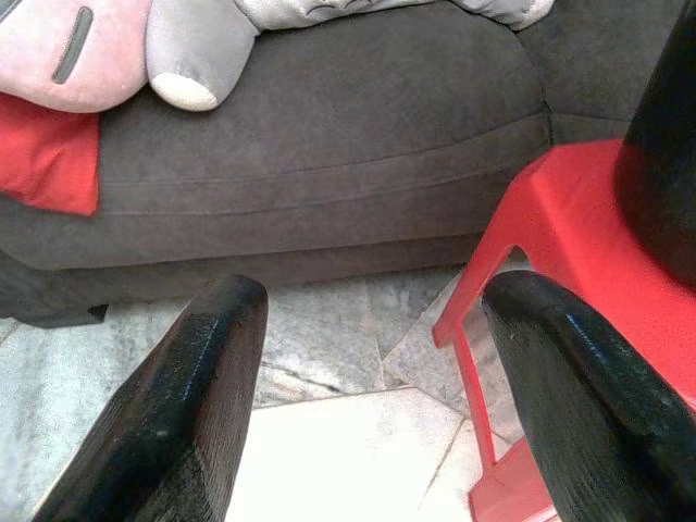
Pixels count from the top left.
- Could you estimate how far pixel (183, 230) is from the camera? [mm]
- About 540 mm
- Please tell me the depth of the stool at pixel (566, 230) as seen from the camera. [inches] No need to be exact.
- About 14 in
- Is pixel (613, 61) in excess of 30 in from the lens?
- No
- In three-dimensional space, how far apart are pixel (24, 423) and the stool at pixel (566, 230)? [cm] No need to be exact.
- About 90 cm
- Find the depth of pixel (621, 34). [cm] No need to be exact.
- About 51 cm
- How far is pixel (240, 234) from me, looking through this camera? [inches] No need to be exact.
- About 22 in
